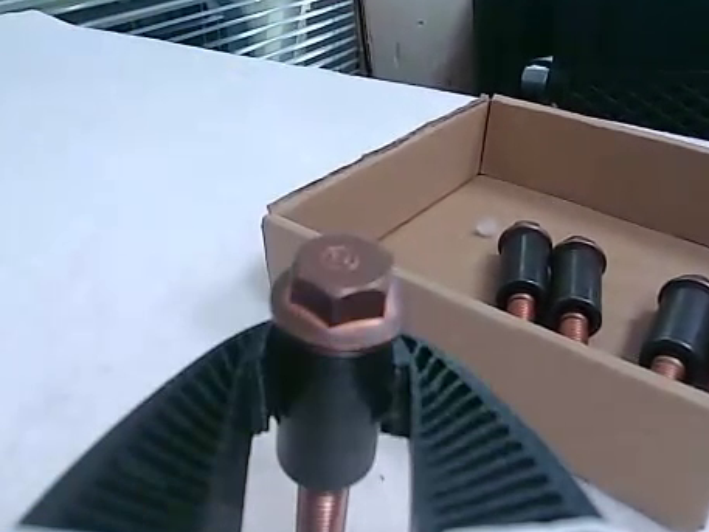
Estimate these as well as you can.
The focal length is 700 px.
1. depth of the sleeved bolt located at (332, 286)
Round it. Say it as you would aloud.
Four inches
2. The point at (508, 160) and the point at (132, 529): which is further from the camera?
The point at (508, 160)
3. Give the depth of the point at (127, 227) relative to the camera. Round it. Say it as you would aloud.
Fourteen inches
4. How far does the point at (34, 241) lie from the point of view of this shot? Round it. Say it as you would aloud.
Thirteen inches
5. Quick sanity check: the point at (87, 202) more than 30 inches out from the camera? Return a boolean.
False
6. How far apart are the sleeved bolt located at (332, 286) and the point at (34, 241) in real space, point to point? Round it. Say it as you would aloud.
Eleven inches
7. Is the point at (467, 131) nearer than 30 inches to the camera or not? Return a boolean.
True
